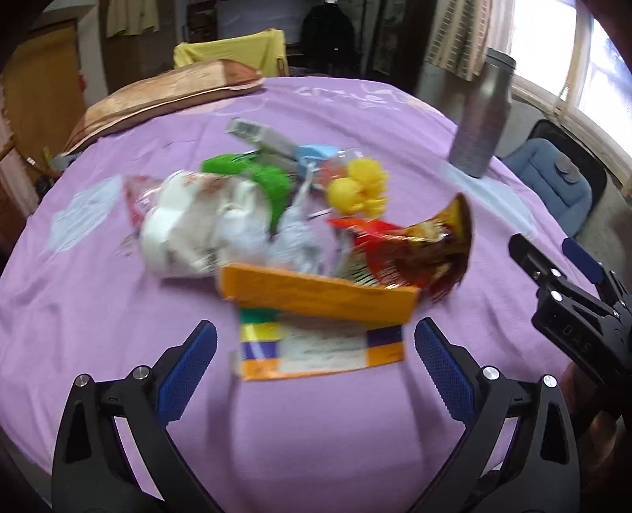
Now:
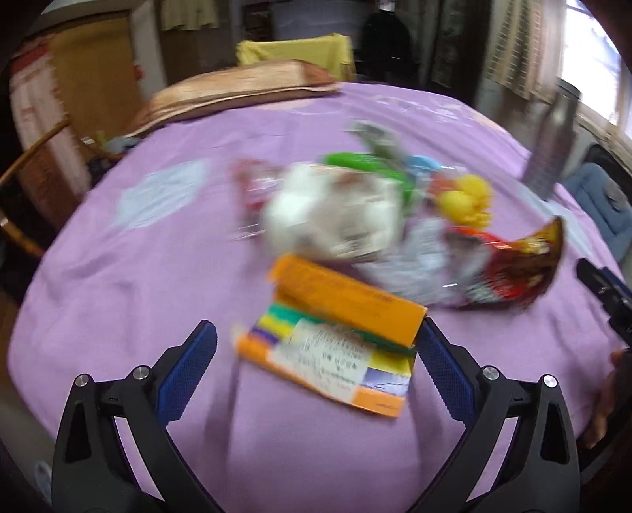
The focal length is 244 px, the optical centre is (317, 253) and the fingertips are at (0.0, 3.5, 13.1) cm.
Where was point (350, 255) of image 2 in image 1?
[207, 270]
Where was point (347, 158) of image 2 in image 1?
[221, 162]
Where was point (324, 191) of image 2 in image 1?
[190, 202]
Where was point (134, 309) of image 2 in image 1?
[60, 329]
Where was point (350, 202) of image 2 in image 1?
[212, 211]
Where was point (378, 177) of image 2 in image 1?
[241, 179]
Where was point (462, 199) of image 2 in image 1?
[348, 186]
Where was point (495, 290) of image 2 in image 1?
[387, 286]
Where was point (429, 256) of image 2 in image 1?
[294, 258]
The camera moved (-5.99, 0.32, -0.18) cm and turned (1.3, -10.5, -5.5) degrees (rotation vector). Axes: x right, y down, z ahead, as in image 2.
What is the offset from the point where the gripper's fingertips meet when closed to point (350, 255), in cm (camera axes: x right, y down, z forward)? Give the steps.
Match in image 1: (207, 270)
Lens distortion: small
Without the rotation = (207, 270) rotated by (-1.3, 10.5, 5.5) degrees = (256, 266)
Parallax in x = 256 − 350 = -94 px
Pixels from centre = 256 − 317 = -61 px
Depth = (focal length × move right − pixels from centre × move ahead) ÷ parallax = (244 × (-5.99) − (-61) × (-0.18)) ÷ (-94) = (-1461.56 − 10.98) ÷ (-94) = -1472.54 ÷ (-94) = 15.7 cm
Right of the camera = (x − centre x) × depth ÷ focal length = (350 − 317) × 15.7 ÷ 244 = 2.1 cm
Down from the camera = (y − centre y) × depth ÷ focal length = (255 − 253) × 15.7 ÷ 244 = 0.1 cm
From the fingertips = (right, down, depth) − fingertips = (2.1, 0.1, 15.7) − (0.0, 3.5, 13.1) = (2.1, -3.4, 2.6) cm
Would the fingertips close on that exact spot? no
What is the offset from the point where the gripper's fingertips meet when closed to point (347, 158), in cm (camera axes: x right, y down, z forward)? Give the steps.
Match in image 1: (221, 162)
Lens distortion: too large to triangulate
Depth ≈ 19.3 cm
Right of the camera ≈ 2.5 cm
Down from the camera ≈ -8.0 cm
From the fingertips = (right, down, depth) − fingertips = (2.5, -8.0, 19.3) − (0.0, 3.5, 13.1) = (2.5, -11.5, 6.2) cm
Would the fingertips close on that exact spot? no
